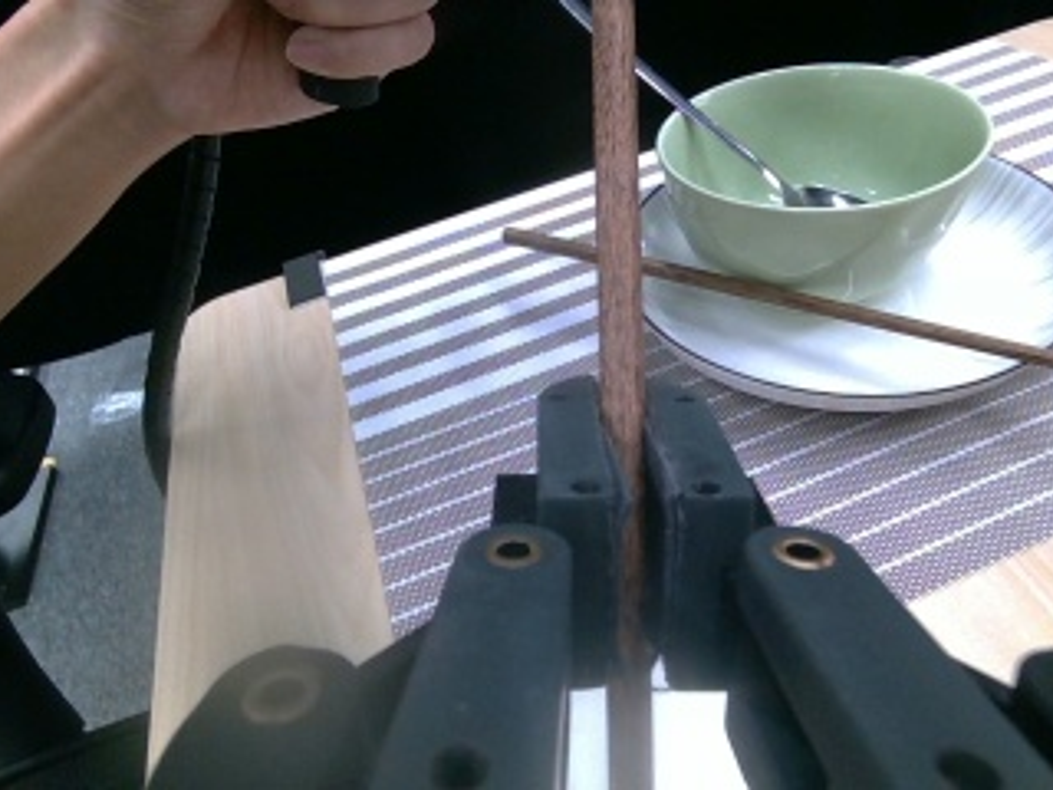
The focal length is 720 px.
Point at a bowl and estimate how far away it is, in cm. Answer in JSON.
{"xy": [870, 130], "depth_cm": 30.7}
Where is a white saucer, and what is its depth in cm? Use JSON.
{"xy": [1005, 278], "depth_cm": 28.8}
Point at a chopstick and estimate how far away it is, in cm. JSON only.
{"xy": [531, 238], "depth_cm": 31.8}
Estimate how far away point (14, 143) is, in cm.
21.6
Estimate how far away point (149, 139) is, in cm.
22.9
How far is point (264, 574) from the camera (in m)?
0.263
